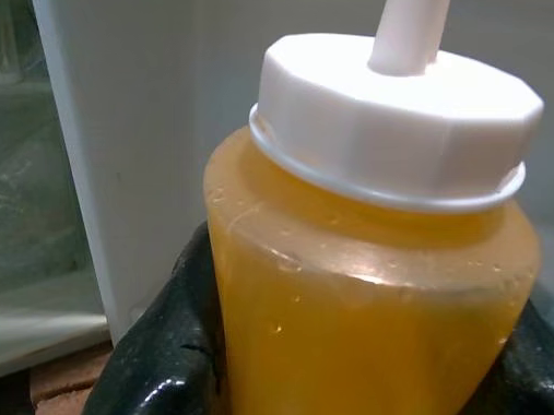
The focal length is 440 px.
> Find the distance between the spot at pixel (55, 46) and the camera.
It's roughly 16.9 centimeters from the lens.
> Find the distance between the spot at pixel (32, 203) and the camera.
It's roughly 43.2 centimeters from the lens.
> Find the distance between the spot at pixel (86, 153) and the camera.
It's roughly 19.8 centimeters from the lens.
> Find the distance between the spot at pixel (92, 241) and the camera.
It's roughly 22.4 centimeters from the lens.
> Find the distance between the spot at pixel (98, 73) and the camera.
It's roughly 17.9 centimeters from the lens.
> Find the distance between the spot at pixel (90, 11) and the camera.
It's roughly 16.5 centimeters from the lens.
